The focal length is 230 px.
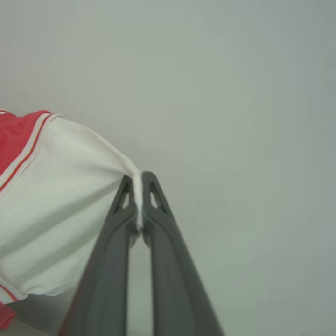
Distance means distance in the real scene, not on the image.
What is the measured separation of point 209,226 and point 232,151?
0.360ft

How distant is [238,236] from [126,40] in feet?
0.92

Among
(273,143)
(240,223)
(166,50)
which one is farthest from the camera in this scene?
(240,223)

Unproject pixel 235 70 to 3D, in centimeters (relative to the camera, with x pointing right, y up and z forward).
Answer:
(6.6, 9.7, 23.4)

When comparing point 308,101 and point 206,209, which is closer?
point 308,101

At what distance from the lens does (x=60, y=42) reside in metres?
0.21

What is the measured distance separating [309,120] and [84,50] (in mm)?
243

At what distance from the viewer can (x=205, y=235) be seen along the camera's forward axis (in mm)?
328

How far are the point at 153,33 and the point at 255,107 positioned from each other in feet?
0.42

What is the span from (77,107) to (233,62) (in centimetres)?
16.8

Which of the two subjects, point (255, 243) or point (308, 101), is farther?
point (255, 243)

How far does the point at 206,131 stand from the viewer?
0.26 meters

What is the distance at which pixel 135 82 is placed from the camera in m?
0.23

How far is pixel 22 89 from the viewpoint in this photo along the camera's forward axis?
0.23m

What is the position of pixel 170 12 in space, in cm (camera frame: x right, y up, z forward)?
(0.2, 14.3, 20.9)

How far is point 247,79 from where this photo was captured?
0.24 metres

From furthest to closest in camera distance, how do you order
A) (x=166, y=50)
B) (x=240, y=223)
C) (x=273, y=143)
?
(x=240, y=223), (x=273, y=143), (x=166, y=50)

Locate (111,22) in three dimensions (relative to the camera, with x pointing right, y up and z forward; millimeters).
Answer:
(-54, 139, 209)

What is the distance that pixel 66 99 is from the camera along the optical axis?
9.40 inches

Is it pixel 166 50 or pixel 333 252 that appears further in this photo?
pixel 333 252

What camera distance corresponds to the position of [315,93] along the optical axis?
242 mm

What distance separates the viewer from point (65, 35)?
0.694 ft

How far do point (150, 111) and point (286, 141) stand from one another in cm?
15.2
